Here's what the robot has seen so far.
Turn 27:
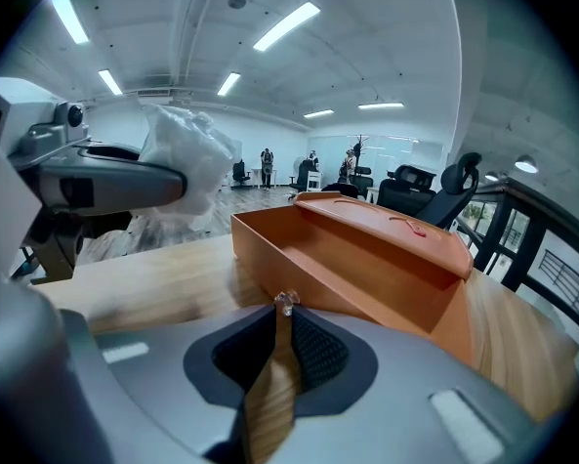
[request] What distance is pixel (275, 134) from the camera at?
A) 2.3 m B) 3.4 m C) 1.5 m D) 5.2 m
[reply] D) 5.2 m
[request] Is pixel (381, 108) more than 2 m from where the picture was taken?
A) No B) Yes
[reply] B) Yes
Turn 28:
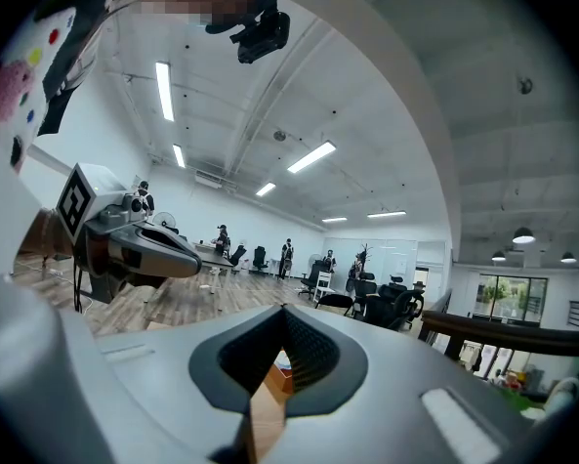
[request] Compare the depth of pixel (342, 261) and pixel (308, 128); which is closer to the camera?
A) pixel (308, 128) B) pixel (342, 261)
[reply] A) pixel (308, 128)
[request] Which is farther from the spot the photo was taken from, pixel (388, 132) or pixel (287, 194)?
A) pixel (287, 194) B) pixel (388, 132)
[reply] A) pixel (287, 194)
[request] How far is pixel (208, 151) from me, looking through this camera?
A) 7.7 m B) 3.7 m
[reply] B) 3.7 m
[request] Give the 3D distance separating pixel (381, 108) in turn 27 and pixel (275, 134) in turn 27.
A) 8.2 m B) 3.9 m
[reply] B) 3.9 m
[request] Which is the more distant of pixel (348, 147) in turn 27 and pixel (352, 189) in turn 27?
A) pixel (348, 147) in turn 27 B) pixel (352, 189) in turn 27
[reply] A) pixel (348, 147) in turn 27
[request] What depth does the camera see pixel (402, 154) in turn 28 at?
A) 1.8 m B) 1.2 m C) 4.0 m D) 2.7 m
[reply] D) 2.7 m
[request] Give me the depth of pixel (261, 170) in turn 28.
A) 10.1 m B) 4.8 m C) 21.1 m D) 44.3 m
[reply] B) 4.8 m
